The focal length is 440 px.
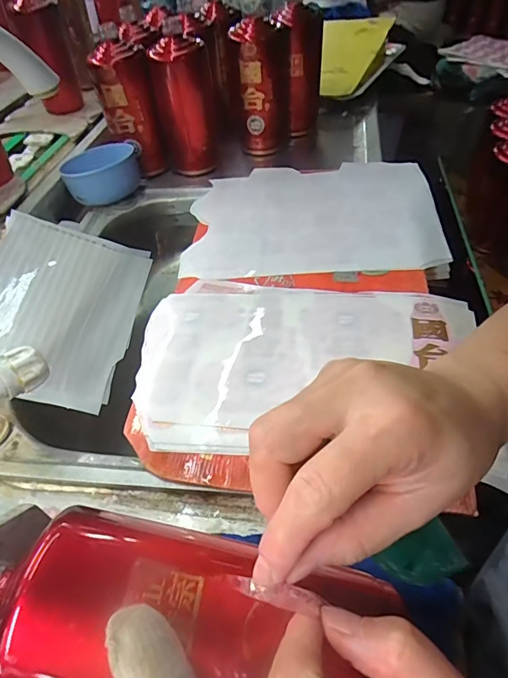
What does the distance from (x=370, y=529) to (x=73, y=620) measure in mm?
131

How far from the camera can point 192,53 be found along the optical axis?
55.5 cm

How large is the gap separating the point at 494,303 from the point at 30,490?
0.677m

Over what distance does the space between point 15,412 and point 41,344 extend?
0.088 metres

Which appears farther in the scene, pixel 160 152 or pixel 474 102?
pixel 474 102

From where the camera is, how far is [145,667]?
14.2cm

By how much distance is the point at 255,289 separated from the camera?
0.479m

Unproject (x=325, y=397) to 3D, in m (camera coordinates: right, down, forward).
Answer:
(0.029, 0.024, 0.178)

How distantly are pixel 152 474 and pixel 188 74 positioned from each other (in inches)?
20.02

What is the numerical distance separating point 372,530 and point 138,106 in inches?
23.48

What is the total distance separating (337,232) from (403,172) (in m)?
0.166

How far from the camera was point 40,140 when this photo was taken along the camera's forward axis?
2.366ft

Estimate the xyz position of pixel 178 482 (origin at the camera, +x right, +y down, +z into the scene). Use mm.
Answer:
(-58, 111, 340)

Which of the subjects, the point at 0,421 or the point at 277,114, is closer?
the point at 0,421

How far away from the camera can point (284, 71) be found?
2.020 ft

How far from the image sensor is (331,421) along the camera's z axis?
176 millimetres

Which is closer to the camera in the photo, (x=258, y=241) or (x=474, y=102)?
(x=258, y=241)

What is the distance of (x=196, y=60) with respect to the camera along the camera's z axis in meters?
0.567

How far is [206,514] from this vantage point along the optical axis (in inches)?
13.09

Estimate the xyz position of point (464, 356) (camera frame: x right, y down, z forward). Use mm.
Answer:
(114, 10, 238)

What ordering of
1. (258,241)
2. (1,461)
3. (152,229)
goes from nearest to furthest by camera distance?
(1,461), (258,241), (152,229)

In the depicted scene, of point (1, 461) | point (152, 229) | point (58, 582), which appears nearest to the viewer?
point (58, 582)

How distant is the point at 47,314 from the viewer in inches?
19.53
